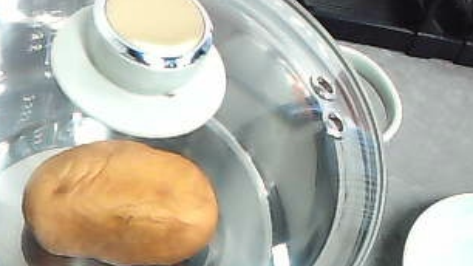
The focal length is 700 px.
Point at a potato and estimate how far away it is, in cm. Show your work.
Location: (125, 203)
Opposite edges: (23, 203), (217, 203)
Size in pixels = 217 - 23 = 194 px
Real size ≈ 9.2 cm
Depth = focal length * real size / size in pixels = 700 * 9.2 / 194 = 33.2 cm
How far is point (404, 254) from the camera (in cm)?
46.1
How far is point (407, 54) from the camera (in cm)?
61.6
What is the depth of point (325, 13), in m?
0.58
